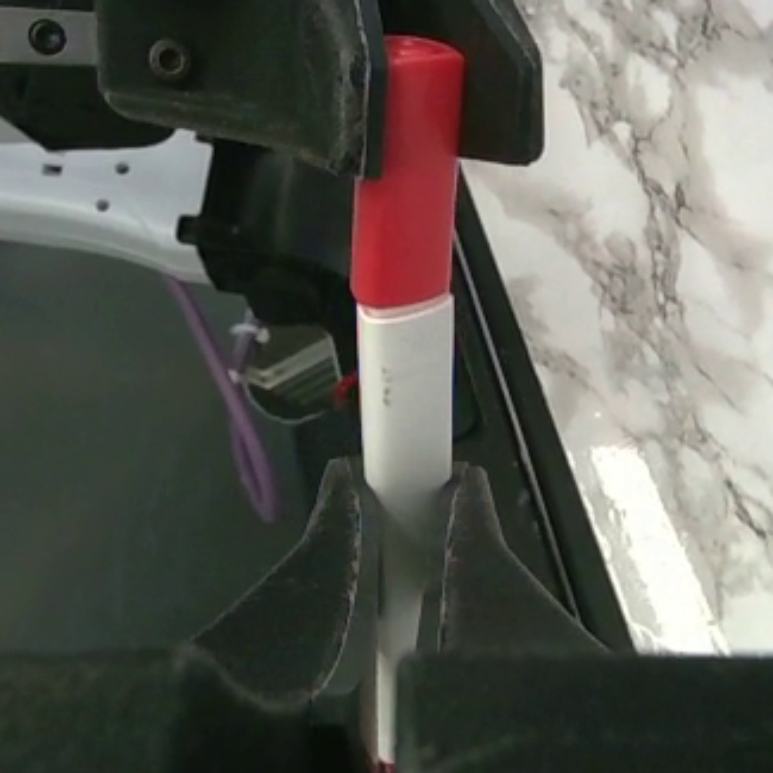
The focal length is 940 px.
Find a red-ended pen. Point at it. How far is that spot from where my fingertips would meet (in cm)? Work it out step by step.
Where the fingertips would meet: at (420, 485), depth ≈ 14.9 cm
Red-ended pen: at (407, 208), depth ≈ 10.3 cm
Forward = object depth - fingertip depth = 10.3 - 14.9 = -4.6 cm
Right of the fingertips ≈ 0.1 cm
Down from the fingertips ≈ -3.7 cm
Straight-line distance = √(forward² + right² + down²) = √((-4.6)² + 0.1² + (-3.7)²) = 5.9 cm
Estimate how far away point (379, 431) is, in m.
0.12
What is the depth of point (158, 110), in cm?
14.5
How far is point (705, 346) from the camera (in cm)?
43.9
